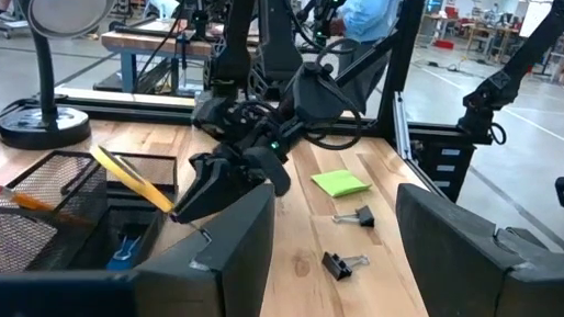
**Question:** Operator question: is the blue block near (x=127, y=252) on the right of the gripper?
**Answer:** no

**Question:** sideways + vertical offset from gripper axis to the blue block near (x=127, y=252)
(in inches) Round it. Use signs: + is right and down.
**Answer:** -8, 7

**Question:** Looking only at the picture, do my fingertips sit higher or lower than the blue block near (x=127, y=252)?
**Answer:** higher

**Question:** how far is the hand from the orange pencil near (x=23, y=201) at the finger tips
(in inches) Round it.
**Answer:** 12

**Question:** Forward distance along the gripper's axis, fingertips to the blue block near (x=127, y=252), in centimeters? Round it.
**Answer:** 22

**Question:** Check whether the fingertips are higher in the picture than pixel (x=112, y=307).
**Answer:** yes

